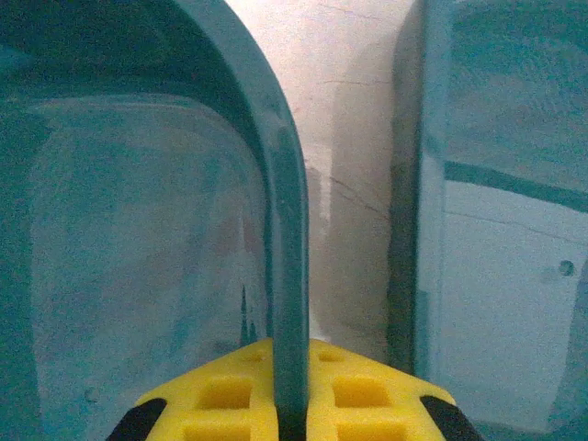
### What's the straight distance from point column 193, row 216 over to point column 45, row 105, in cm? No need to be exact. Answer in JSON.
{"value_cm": 7}

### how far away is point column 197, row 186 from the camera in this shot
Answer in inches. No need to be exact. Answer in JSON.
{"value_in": 6}

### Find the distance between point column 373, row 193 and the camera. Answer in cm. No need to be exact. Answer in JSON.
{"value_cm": 14}

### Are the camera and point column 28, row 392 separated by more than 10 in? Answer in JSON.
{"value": false}

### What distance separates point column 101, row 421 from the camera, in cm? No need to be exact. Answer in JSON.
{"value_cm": 15}

